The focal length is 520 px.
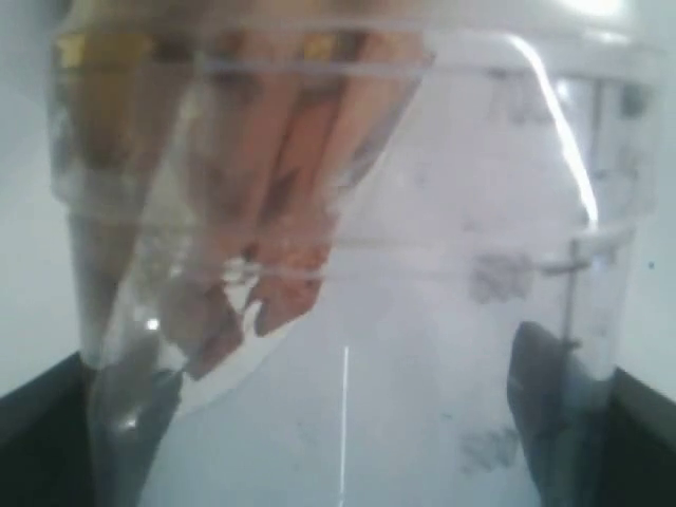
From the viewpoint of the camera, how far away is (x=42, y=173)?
0.857ft
